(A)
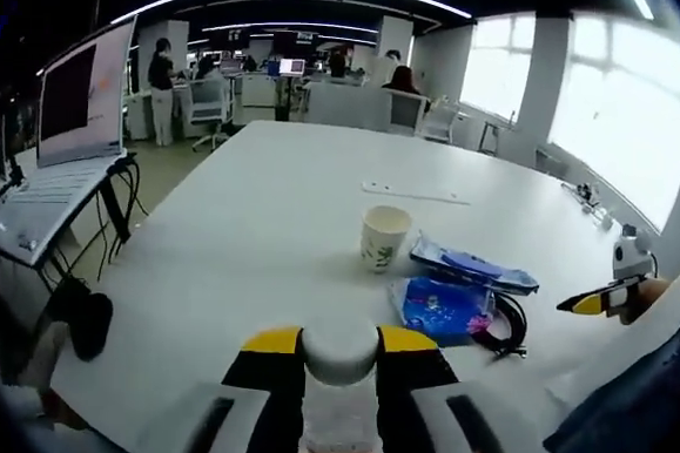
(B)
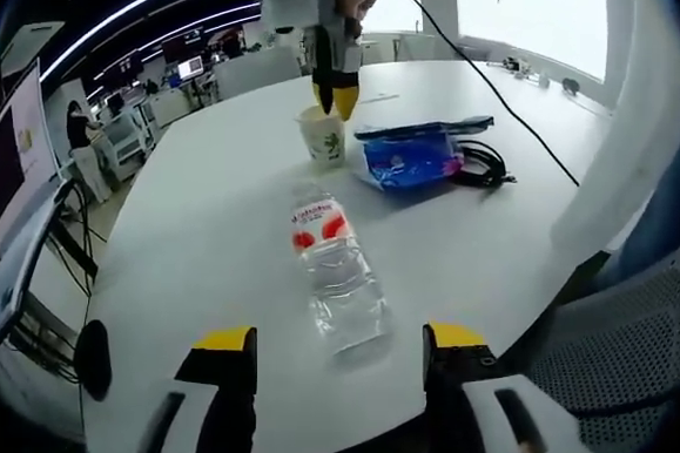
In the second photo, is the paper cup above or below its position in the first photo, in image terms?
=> above
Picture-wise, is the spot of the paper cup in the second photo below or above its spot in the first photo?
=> above
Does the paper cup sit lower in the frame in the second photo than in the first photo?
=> no
